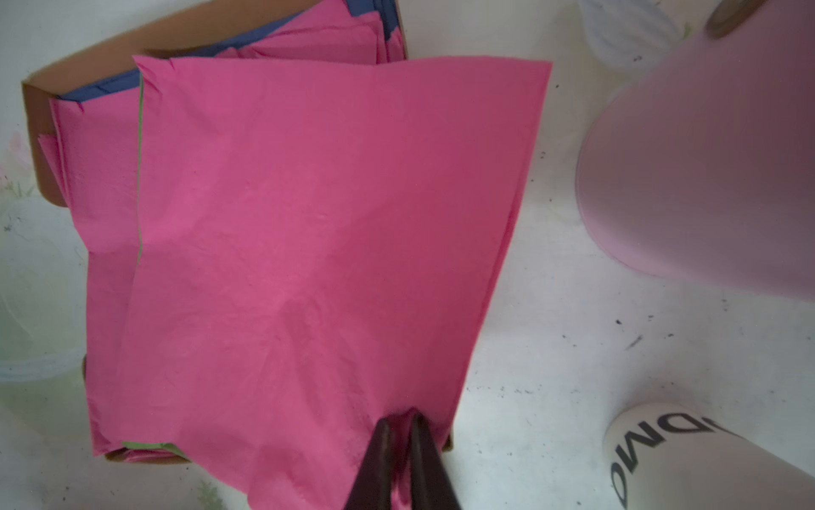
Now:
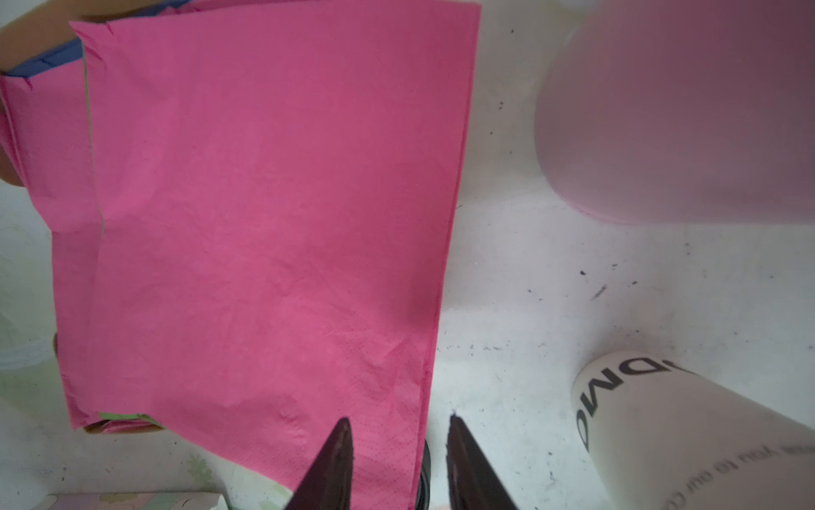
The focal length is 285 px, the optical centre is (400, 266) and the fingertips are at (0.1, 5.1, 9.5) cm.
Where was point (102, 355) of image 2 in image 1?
[132, 381]
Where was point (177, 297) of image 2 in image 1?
[213, 327]
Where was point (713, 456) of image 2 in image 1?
out of view
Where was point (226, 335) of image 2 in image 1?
[261, 367]
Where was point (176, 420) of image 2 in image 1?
[203, 454]
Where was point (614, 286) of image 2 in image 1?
[650, 337]
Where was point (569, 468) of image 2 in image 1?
out of view
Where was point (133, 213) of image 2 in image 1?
[173, 239]
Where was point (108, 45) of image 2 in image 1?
[167, 79]
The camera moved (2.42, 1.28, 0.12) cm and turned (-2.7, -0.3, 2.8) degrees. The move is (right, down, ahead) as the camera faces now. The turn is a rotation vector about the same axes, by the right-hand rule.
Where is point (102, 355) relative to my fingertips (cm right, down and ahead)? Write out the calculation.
Same point in image 1: (132, 381)
Lens distortion: small
With the camera's turn undone = (132, 381) rotated by (2.7, 0.3, -2.8) degrees = (145, 378)
Disparity in x = 145 - 102 = 43 px
Pixels from centre = 145 - 400 = -255 px
Depth = (focal length * move right - pixels from centre * move ahead) / disparity = (285 * 2.42 - (-255) * 0.12) / 43 = (689.7 - (-30.6)) / 43 = 720.3 / 43 = 16.8 cm
Right of the camera ~ -17.6 cm
Down from the camera ~ 4.9 cm
From the fingertips = (right, down, depth) - fingertips = (-17.6, 4.9, 16.8) - (0.1, 5.1, 9.5) = (-17.7, -0.2, 7.3) cm
Is that point where the fingertips would close? no
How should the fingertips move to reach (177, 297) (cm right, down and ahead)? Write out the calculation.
Same point in image 1: (213, 327)
Lens distortion: small
With the camera's turn undone = (213, 327) rotated by (2.7, 0.3, -2.8) degrees = (220, 322)
Disparity in x = 220 - 177 = 43 px
Pixels from centre = 220 - 400 = -180 px
Depth = (focal length * move right - pixels from centre * move ahead) / disparity = (285 * 2.42 - (-180) * 0.12) / 43 = (689.7 - (-21.6)) / 43 = 711.3 / 43 = 16.5 cm
Right of the camera = (x - centre x) * depth / focal length = (177 - 400) * 16.5 / 285 = -12.9 cm
Down from the camera = (y - centre y) * depth / focal length = (297 - 266) * 16.5 / 285 = 1.8 cm
From the fingertips = (right, down, depth) - fingertips = (-12.9, 1.8, 16.5) - (0.1, 5.1, 9.5) = (-13.0, -3.3, 7.0) cm
Is that point where the fingertips would close? no
